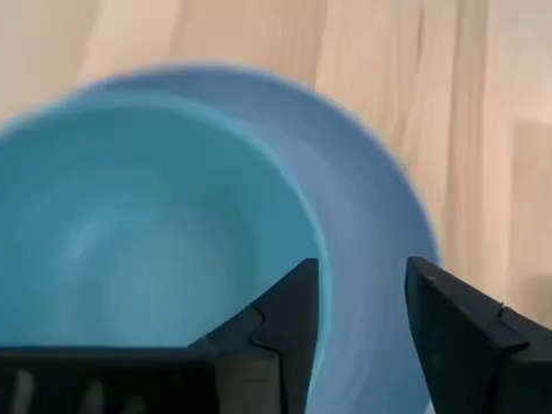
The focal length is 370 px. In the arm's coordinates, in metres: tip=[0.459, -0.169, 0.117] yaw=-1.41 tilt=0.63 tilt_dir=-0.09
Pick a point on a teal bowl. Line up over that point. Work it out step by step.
Teal bowl: pixel (148, 266)
Where the gripper would land: (301, 293)
Offset right in the image ≈ -0.086 m
Offset up in the image ≈ 0.013 m
Image right, in the arm's axes = (cos(yaw), sin(yaw)) = (cos(-1.41), sin(-1.41)) = (0.160, -0.987)
Image up, in the arm's axes = (-sin(yaw), cos(yaw)) = (0.987, 0.160)
Move = offset right × image right + offset up × image up = -0.086 × (0.160, -0.987) + 0.013 × (0.987, 0.160) = (-0.001, 0.087) m
New position = tip + move = (0.459, -0.169) + (-0.001, 0.087) = (0.458, -0.082) m
Distance to move = √((-0.001)² + 0.087²) = 0.087 m
Lined up to begin with (within 0.02 m)? 0.087 ≥ 0.02, so no
